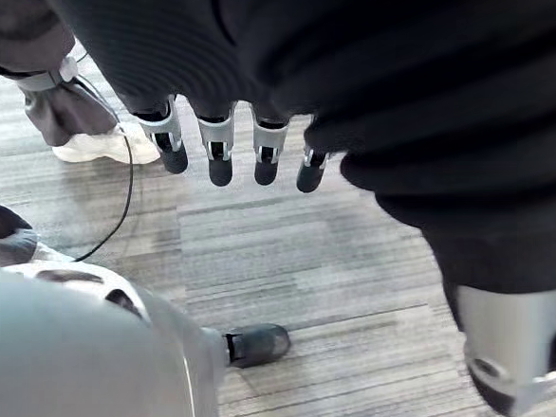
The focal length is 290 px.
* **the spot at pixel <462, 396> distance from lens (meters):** 0.48
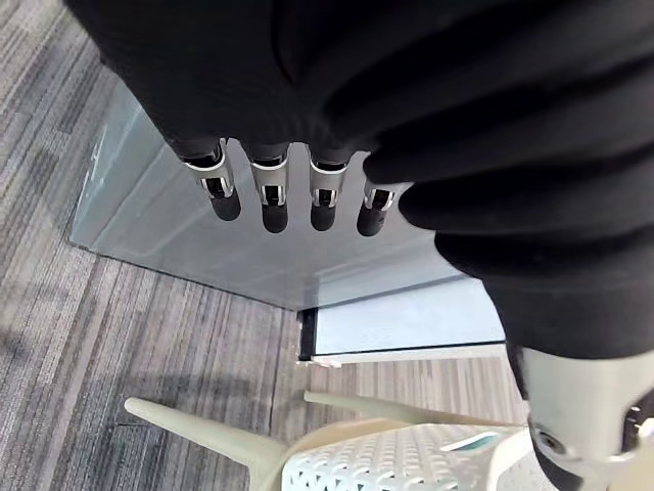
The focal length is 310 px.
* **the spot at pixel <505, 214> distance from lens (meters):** 0.06
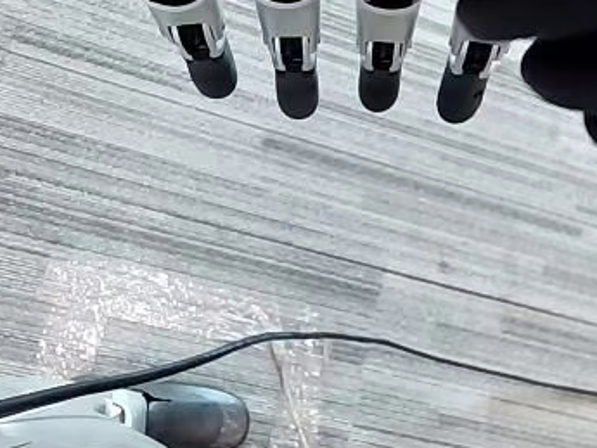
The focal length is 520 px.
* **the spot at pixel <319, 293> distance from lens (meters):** 0.63
